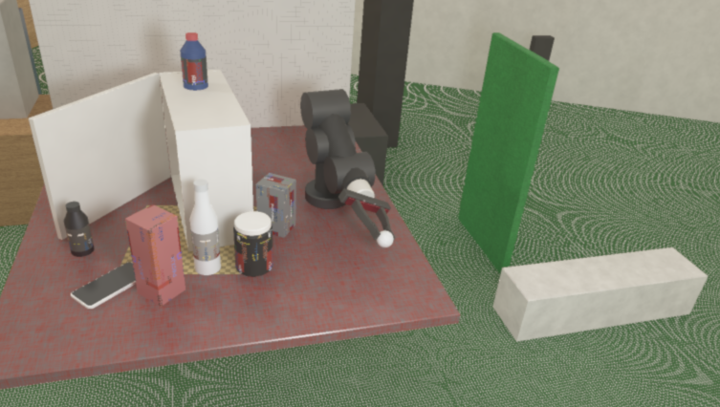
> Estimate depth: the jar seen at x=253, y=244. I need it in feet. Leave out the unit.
4.2
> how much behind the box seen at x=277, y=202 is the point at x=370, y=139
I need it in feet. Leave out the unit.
5.0
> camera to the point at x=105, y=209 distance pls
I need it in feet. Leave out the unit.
5.0
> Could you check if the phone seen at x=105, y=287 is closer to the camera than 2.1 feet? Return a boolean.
false
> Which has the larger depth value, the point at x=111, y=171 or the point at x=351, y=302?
point at x=111, y=171
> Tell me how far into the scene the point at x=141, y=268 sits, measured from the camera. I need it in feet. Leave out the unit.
4.0
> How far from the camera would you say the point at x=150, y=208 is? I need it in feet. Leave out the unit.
3.9
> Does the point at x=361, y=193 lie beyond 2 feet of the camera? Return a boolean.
true
